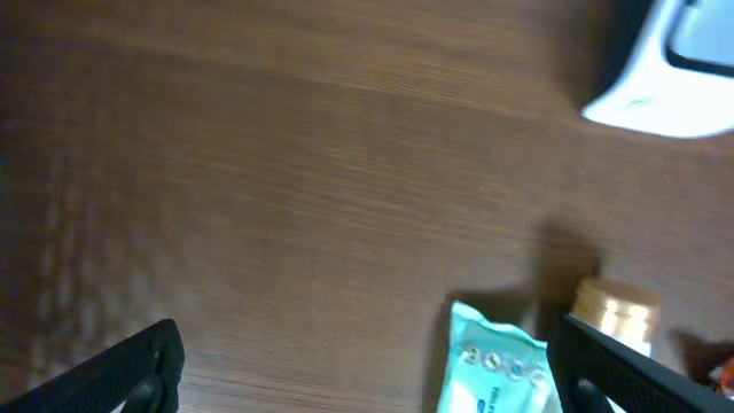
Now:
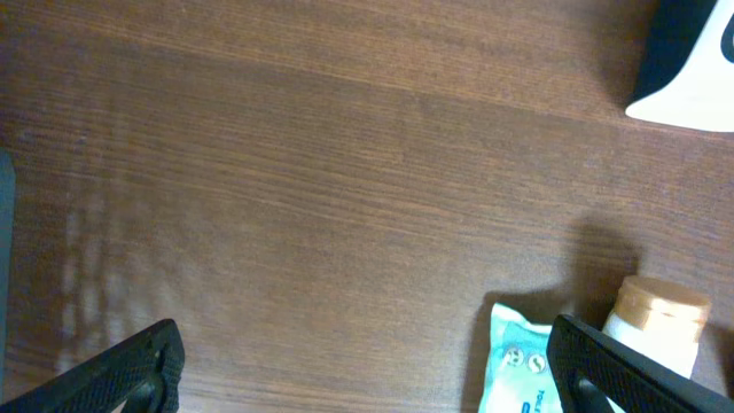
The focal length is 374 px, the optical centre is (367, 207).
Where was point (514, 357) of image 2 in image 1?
[471, 354]
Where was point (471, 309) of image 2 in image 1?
[433, 306]
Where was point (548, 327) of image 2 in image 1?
[510, 326]
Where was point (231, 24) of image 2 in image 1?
[207, 26]
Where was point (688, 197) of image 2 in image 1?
[649, 201]
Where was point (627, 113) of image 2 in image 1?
[586, 116]
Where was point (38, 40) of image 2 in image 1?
[28, 38]
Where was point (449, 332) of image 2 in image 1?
[410, 328]
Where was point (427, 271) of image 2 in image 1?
[390, 267]
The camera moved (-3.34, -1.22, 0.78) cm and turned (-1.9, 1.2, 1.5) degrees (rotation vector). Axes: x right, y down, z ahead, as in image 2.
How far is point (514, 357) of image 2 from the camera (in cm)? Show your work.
In image 1: (471, 354)
Lens distortion: small
Without the rotation = (471, 354) rotated by (1.9, -1.2, -1.5) degrees = (465, 336)
Parallax in x = 465 - 514 = -49 px
Pixels from centre = 465 - 367 = 98 px
Depth = (focal length * move right - pixels from centre * move ahead) / parallax = (374 * (-3.34) - 98 * 0.78) / (-49) = (-1249.16 - 76.44) / (-49) = -1325.6 / (-49) = 27.1 cm
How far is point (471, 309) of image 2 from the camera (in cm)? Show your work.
In image 1: (433, 306)
Lens distortion: small
Without the rotation = (433, 306) rotated by (1.9, -1.2, -1.5) degrees = (427, 291)
Parallax in x = 427 - 471 = -44 px
Pixels from centre = 427 - 367 = 60 px
Depth = (focal length * move right - pixels from centre * move ahead) / parallax = (374 * (-3.34) - 60 * 0.78) / (-44) = (-1249.16 - 46.8) / (-44) = -1295.96 / (-44) = 29.5 cm
